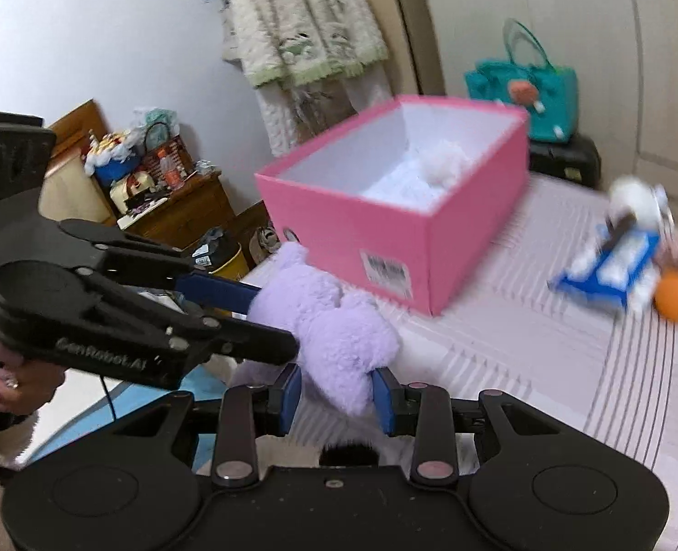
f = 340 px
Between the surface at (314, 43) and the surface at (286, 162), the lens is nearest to the surface at (286, 162).
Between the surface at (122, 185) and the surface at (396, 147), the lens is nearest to the surface at (396, 147).
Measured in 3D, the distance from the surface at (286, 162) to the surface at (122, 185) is 117 centimeters.
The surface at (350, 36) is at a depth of 107 centimeters.
